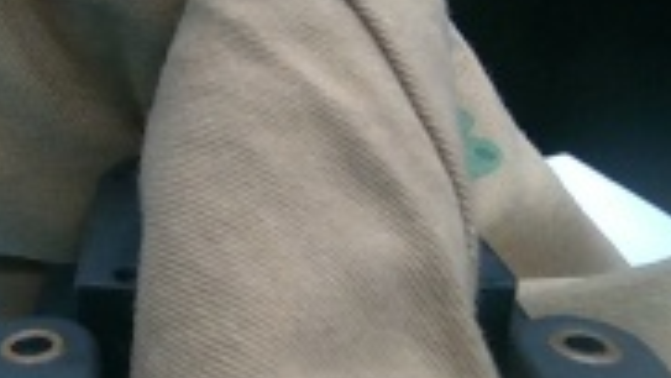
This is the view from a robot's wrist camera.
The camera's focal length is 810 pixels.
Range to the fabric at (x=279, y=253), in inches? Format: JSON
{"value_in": 2.7}
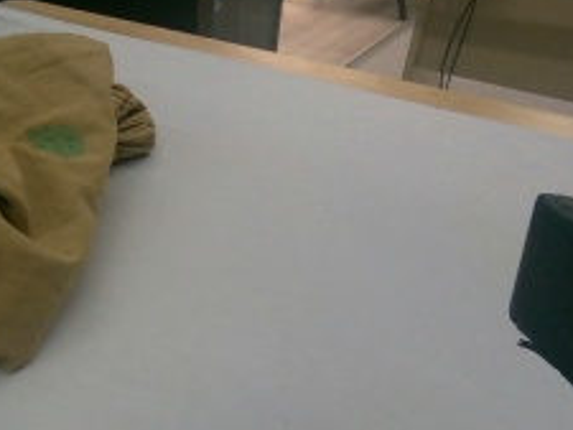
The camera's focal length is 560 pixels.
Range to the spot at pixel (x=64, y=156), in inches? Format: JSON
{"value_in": 10.1}
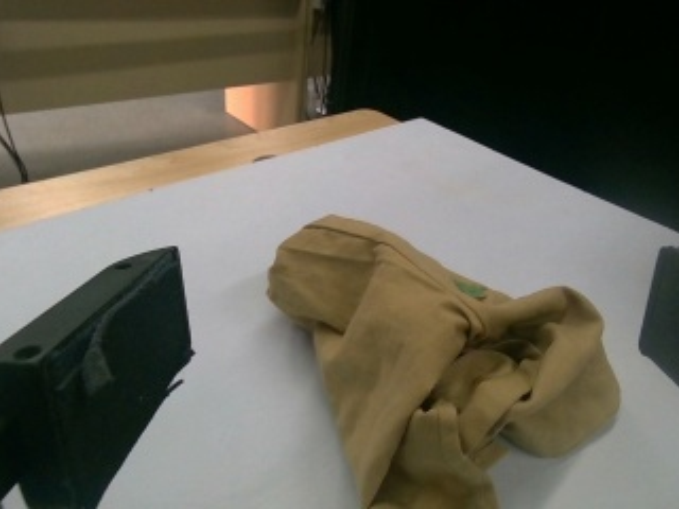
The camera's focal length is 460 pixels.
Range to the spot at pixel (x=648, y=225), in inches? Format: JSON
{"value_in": 18.7}
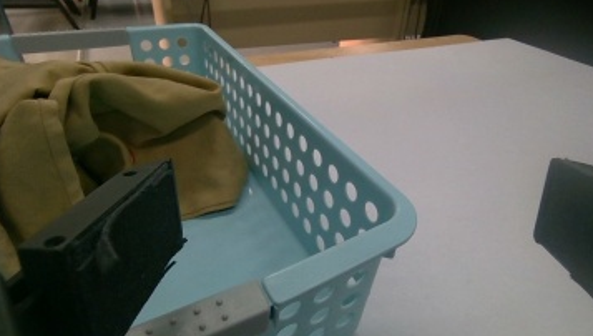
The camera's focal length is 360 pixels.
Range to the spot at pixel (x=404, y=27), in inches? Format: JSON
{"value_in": 75.8}
